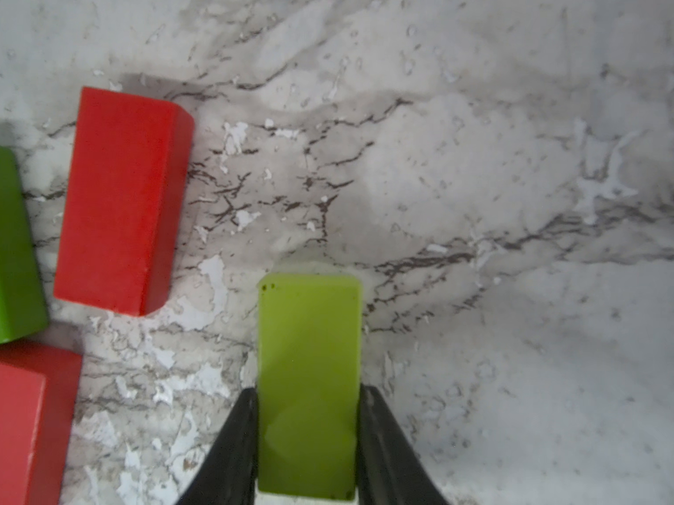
the red block at (x=133, y=132) forward separation from the gripper tips along the gripper's axis (cm): 2.8
lateral gap from the fingertips to the red block at (x=133, y=132) (cm; use signs: + is left): 5.0
the red block at (x=133, y=132) offset above or below gripper aim (wrist camera) (cm; positive means up): 7.5
